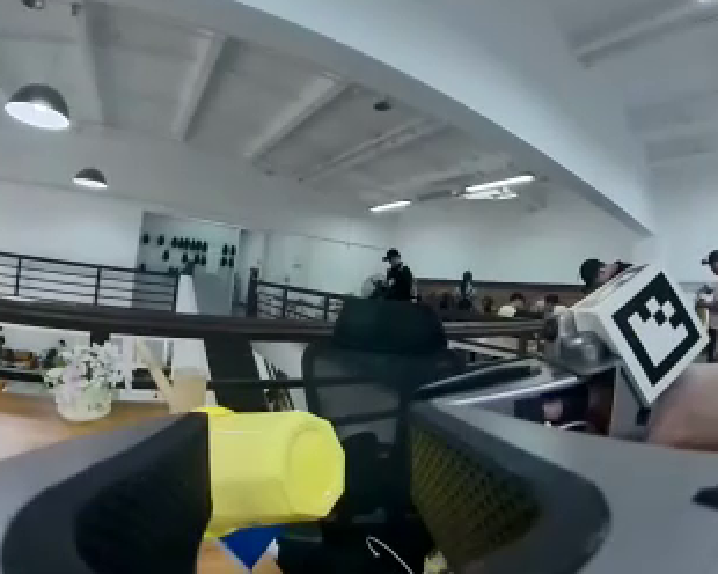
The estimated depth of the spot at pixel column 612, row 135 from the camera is 123in.
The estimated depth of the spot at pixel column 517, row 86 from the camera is 82in.
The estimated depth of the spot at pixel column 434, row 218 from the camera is 255in.
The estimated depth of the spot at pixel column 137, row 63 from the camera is 130in.
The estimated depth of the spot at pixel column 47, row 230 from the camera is 180in.
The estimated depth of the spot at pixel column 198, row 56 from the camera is 132in.
